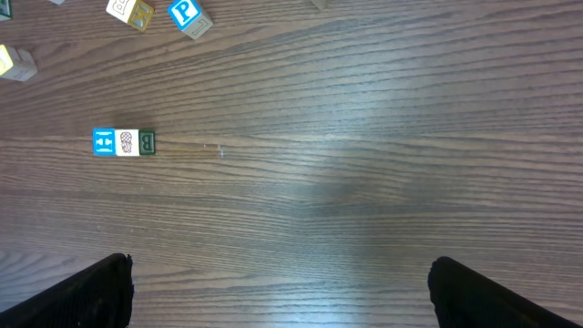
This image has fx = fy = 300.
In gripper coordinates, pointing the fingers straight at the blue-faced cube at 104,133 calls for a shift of 21.5 centimeters left and 3.9 centimeters down.
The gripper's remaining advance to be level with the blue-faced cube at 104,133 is 24.8 centimeters.
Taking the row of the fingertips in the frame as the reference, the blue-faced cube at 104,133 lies above it.
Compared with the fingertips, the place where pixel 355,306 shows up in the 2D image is lower.
